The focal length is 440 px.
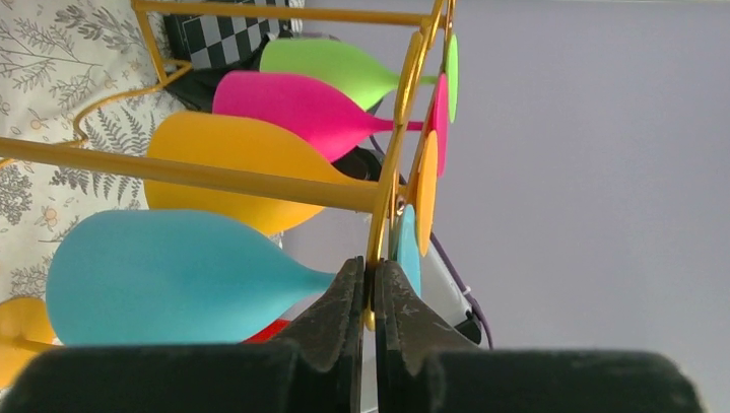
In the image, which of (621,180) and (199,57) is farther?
(621,180)

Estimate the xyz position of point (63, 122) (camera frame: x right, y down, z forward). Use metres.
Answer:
(-0.273, -0.076, 0.402)

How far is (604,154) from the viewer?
2.557 ft

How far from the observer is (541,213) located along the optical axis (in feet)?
2.66

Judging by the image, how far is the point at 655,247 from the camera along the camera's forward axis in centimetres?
76.7

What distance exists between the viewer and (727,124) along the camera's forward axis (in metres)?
0.73

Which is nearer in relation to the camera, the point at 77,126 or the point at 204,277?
the point at 204,277

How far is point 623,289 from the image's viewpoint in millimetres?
783

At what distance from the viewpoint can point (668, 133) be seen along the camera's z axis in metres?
0.75

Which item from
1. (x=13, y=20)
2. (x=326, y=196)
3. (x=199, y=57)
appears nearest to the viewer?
(x=326, y=196)

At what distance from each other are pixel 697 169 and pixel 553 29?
357 mm

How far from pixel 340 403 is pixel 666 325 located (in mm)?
926

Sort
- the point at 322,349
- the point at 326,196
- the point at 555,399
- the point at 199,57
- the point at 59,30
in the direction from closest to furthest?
the point at 555,399
the point at 322,349
the point at 326,196
the point at 59,30
the point at 199,57

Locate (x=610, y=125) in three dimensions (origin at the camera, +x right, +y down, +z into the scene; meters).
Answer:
(0.447, -0.148, 0.775)

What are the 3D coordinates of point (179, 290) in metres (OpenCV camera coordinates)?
(-0.069, 0.032, 0.165)

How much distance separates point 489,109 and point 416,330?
0.80 metres

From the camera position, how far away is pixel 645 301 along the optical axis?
2.542 ft

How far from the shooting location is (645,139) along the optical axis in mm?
762

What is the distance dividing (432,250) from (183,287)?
37.3 cm

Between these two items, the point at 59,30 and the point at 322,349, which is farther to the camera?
the point at 59,30

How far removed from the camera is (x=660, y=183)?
29.92 inches

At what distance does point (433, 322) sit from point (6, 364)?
0.44 m

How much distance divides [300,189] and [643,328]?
0.86m
